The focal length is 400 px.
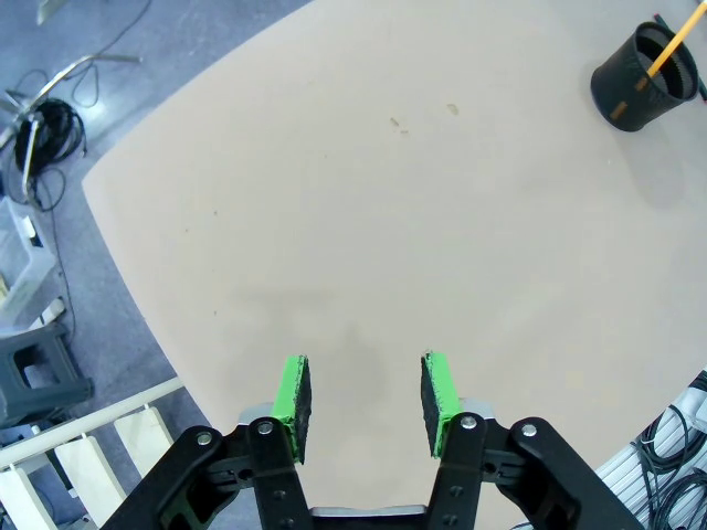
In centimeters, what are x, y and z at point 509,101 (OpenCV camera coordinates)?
(15.3, -16.6, 34.6)

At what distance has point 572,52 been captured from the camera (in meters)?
0.340

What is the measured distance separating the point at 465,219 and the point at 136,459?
1.344 m

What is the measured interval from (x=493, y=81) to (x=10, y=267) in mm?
1893

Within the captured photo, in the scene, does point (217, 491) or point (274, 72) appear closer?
point (217, 491)

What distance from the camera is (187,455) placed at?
9.4cm

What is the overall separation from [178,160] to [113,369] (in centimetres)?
126.1

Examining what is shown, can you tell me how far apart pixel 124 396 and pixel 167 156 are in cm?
127.2

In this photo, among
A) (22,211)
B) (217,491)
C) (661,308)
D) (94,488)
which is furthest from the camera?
(22,211)

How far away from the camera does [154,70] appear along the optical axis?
1.273 meters

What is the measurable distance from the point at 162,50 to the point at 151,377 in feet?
4.062

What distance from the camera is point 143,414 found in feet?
3.680

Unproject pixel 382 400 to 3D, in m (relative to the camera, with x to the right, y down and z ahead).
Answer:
(0.028, 0.120, 0.358)

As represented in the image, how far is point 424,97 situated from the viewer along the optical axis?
1.157 ft

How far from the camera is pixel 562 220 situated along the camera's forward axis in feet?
1.128

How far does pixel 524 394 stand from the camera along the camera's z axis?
13.70 inches

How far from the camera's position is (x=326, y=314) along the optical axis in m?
0.361

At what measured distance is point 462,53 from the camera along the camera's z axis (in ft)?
1.146

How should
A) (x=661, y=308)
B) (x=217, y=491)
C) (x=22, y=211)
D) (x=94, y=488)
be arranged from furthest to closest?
(x=22, y=211)
(x=94, y=488)
(x=661, y=308)
(x=217, y=491)

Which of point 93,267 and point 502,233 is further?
point 93,267

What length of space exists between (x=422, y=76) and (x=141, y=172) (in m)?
0.303

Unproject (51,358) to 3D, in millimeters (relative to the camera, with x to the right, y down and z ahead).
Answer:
(-1166, 339, 1212)

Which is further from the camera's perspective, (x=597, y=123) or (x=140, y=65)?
(x=140, y=65)
